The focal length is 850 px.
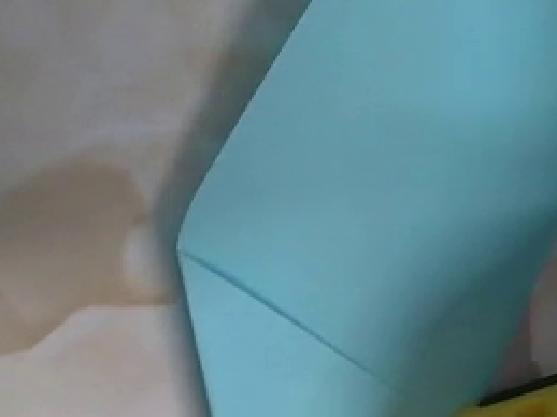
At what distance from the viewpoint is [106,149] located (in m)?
0.137

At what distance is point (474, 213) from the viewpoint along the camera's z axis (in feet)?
0.604

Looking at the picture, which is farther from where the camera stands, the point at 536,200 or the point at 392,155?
the point at 536,200

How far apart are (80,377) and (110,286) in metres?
0.016

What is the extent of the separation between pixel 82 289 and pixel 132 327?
0.038ft

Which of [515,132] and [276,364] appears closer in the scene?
[276,364]

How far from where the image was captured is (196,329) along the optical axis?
0.149m

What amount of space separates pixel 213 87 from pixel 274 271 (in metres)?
0.035

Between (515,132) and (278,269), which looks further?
(515,132)

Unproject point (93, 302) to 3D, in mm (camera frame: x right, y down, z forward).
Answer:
(-30, 15, 137)

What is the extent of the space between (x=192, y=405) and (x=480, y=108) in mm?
85

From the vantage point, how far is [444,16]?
16.8 centimetres

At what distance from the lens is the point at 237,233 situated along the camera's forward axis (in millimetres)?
153

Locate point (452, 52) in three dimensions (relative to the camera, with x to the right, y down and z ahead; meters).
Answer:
(0.034, -0.030, 0.172)

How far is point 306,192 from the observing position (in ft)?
0.525

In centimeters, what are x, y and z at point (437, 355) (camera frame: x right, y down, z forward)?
(3.5, 3.3, 18.7)

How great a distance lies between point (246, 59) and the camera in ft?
0.501

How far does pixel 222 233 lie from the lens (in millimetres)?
151

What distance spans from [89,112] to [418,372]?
92 mm

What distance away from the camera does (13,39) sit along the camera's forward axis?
0.127 meters
